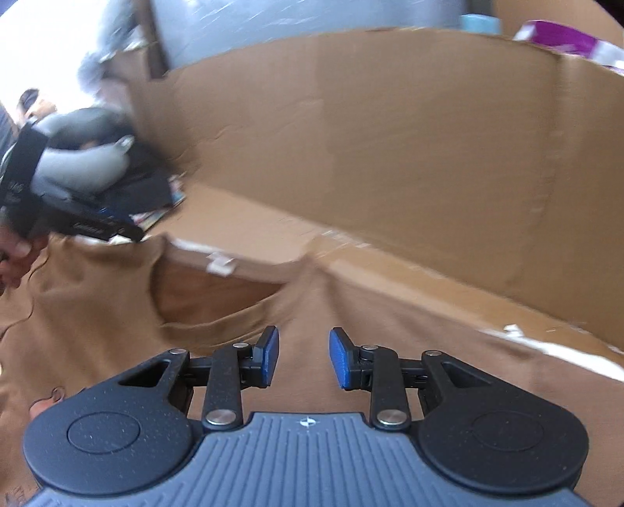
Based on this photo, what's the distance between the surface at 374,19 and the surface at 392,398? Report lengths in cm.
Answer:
roughly 30.6 cm
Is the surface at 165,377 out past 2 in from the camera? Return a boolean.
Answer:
true
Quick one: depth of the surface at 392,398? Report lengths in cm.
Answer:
roughly 6.4 cm
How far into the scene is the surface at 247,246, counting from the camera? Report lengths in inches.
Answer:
roughly 13.9 in
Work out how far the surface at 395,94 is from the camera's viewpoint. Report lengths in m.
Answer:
roughly 0.200 m
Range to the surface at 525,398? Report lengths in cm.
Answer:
roughly 5.3 cm
